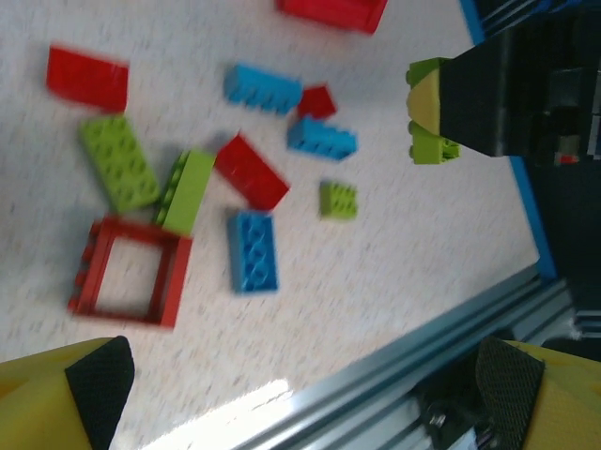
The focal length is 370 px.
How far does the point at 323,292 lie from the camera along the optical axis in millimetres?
342

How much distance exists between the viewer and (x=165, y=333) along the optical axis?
26.0 centimetres

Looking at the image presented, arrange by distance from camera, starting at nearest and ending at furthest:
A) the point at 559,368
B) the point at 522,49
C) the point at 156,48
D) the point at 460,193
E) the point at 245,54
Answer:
1. the point at 559,368
2. the point at 522,49
3. the point at 156,48
4. the point at 245,54
5. the point at 460,193

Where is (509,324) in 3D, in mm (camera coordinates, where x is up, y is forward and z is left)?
(-140, 504, -291)

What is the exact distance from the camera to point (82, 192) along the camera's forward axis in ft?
0.816

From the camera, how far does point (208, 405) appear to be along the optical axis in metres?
0.267

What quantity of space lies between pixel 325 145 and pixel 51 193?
8.78 inches

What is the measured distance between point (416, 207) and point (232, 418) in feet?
0.997

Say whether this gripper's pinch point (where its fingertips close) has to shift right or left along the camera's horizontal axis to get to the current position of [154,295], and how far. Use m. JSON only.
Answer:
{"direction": "left", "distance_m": 0.105}

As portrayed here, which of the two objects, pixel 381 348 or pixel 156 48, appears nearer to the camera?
pixel 156 48

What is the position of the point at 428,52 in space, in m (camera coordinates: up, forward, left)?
(0.250, 0.527, -0.186)

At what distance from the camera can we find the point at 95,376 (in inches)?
3.05

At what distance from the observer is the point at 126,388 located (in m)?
0.090

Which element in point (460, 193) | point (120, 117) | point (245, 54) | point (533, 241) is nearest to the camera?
point (120, 117)

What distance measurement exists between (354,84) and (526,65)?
0.273 metres

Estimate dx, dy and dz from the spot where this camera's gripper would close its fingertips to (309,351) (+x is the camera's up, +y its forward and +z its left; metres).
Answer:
(-0.077, 0.228, -0.007)

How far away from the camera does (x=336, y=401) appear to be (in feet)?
1.071

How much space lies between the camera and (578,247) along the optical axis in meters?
0.592

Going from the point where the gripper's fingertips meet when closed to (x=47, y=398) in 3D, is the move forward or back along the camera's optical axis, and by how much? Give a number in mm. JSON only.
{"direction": "back", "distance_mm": 29}

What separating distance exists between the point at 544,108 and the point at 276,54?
0.898ft

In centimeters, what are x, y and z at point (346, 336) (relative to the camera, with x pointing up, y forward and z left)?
(-10.6, 34.7, -4.4)

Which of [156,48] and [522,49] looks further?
[156,48]

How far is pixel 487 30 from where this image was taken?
653 millimetres

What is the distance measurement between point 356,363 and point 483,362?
0.900 feet

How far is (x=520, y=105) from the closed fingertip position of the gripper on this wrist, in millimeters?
160

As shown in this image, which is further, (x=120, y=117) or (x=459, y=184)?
(x=459, y=184)

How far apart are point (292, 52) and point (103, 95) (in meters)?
0.205
